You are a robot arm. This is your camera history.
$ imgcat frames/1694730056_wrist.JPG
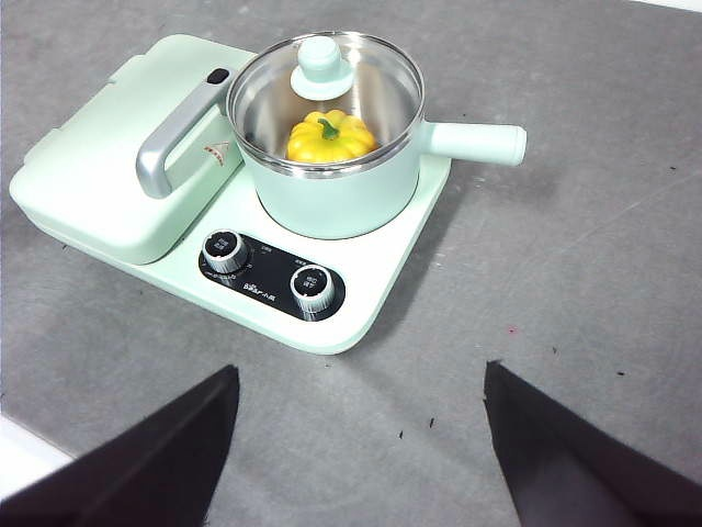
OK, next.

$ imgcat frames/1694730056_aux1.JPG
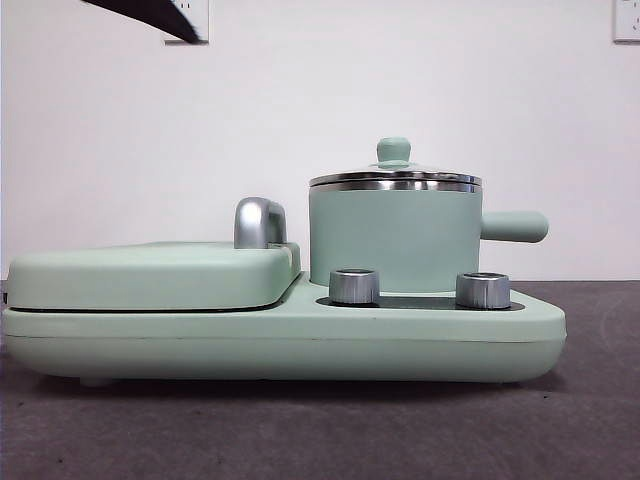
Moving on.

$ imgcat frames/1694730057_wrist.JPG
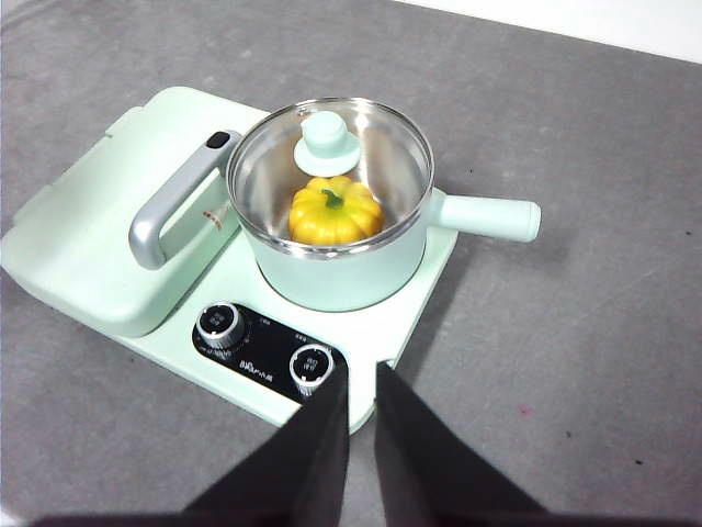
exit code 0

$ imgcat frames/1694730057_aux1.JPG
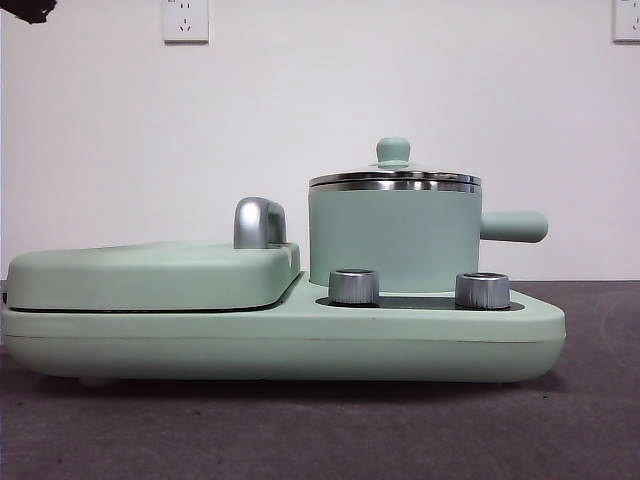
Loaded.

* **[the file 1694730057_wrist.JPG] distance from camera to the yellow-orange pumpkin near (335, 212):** 0.400 metres
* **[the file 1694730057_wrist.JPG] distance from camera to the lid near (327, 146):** 0.342 metres
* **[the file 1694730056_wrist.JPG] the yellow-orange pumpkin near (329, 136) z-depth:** 0.420 metres
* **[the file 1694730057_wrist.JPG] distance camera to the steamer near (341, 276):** 0.361 metres
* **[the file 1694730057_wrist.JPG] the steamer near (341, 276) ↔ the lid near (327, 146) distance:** 0.093 metres
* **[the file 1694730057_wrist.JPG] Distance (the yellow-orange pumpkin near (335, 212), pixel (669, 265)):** 0.330 metres
